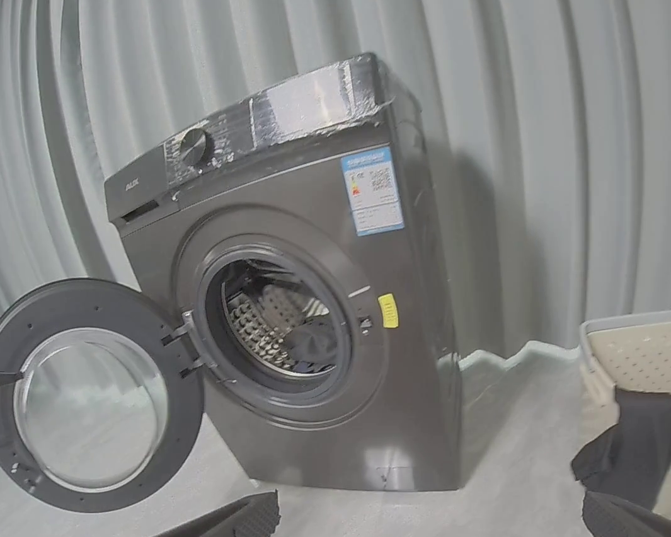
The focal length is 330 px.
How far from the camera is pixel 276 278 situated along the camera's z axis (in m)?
0.897

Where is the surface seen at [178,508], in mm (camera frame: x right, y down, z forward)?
(-513, 672, 800)

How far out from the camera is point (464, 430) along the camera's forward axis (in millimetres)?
770

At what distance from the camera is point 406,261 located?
1.514 feet

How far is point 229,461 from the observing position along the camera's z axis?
37.31 inches

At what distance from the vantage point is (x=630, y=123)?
0.655 meters

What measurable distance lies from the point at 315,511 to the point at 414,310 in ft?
1.942

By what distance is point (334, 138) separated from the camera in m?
0.440

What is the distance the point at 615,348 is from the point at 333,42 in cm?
107.2

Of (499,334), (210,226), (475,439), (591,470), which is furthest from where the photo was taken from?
(499,334)

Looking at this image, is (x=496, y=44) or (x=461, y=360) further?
(x=461, y=360)

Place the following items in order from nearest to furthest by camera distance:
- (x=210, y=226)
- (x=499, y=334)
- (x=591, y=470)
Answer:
(x=591, y=470) → (x=210, y=226) → (x=499, y=334)

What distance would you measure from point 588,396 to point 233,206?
0.686 meters

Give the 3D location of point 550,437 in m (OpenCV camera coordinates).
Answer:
(0.532, 0.420, 0.631)

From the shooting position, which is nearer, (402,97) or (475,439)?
(402,97)

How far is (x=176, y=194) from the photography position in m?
0.563

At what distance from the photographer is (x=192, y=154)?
0.510 m

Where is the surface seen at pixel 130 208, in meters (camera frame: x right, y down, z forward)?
(-0.393, -0.122, 0.607)

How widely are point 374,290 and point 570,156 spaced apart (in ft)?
2.395

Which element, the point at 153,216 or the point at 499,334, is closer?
the point at 153,216

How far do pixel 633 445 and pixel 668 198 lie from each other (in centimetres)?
87.6

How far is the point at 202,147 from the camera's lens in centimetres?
50.0

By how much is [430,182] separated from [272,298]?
519 millimetres
